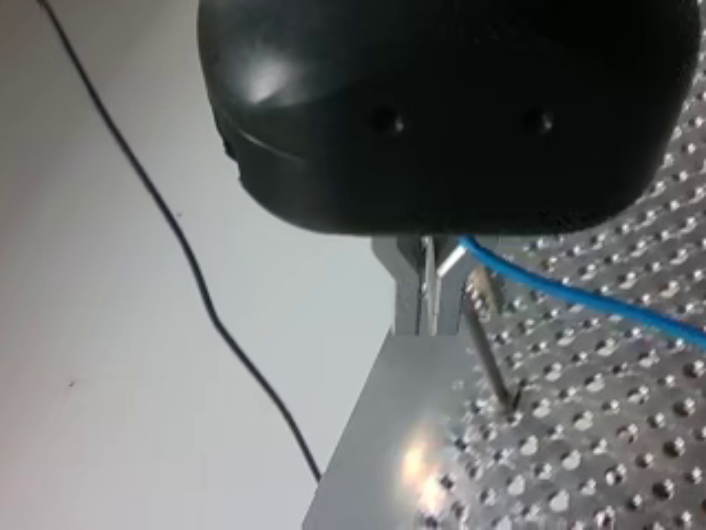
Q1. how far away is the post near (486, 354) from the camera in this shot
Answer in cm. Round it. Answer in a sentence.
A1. The post near (486, 354) is at a depth of 29 centimeters.

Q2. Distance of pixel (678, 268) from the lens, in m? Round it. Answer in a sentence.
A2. Pixel (678, 268) has a depth from the camera of 0.34 meters.

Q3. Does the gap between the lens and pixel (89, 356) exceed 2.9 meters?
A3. nope

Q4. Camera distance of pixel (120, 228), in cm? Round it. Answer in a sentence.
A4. From the lens, pixel (120, 228) is about 149 centimeters away.

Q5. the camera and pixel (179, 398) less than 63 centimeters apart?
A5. nope

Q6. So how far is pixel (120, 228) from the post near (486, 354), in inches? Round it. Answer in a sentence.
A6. Taking depth into account, pixel (120, 228) and the post near (486, 354) are 53 inches apart.

